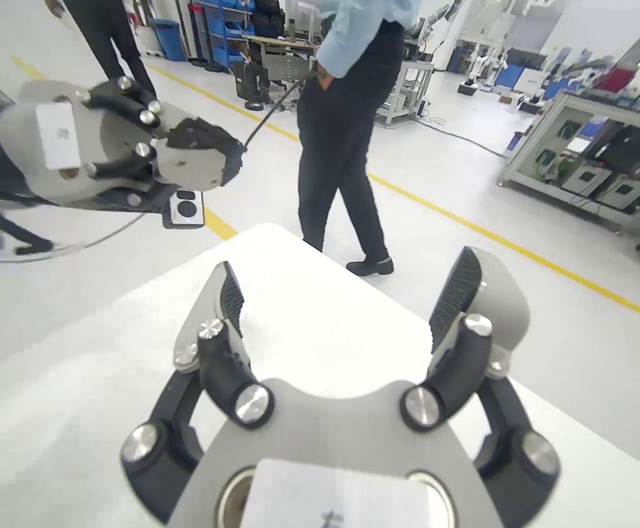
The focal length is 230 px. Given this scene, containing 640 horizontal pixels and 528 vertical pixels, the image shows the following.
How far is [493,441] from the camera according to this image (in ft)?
0.210

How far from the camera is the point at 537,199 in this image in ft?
8.202

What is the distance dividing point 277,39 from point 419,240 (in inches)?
142.41

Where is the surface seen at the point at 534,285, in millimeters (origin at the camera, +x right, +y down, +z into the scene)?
(1378, 270, 1570)

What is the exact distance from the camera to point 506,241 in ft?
6.159

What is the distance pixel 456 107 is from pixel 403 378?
5859 mm

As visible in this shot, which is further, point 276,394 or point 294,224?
point 294,224

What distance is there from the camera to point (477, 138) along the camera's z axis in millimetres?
3658

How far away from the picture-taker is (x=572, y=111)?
2.093 meters

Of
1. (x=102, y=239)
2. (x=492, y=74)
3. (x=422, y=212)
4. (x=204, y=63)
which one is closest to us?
(x=102, y=239)

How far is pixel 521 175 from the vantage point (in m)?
2.481

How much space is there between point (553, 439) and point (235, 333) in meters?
0.510

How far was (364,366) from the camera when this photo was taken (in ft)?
1.193

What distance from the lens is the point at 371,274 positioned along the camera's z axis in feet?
4.629

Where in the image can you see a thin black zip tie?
(264, 120)

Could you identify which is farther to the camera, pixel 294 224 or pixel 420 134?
pixel 420 134

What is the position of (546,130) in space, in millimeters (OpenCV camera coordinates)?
(2076, -1167, 2235)

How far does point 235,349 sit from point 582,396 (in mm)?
1740
